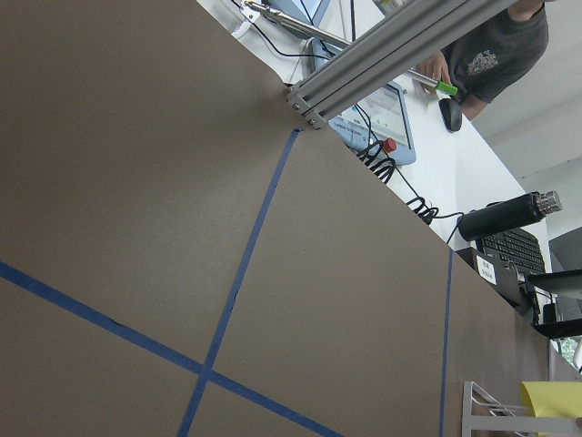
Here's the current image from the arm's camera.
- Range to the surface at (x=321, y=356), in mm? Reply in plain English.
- From where the picture was taken, the surface at (x=321, y=356) is about 497 mm away.
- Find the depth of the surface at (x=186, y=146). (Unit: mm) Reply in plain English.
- Relative to the camera, the surface at (x=186, y=146) sits at a depth of 459 mm.
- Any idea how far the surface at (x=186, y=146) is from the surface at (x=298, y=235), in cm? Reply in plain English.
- Going straight from the surface at (x=186, y=146) to the surface at (x=298, y=235) covers 17.4 cm.
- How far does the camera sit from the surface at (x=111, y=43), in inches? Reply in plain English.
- The surface at (x=111, y=43) is at a depth of 17.1 in.
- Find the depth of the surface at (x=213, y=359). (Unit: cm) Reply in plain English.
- From where the picture was taken, the surface at (x=213, y=359) is about 40.4 cm away.
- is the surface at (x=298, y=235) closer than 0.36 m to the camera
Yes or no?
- No.
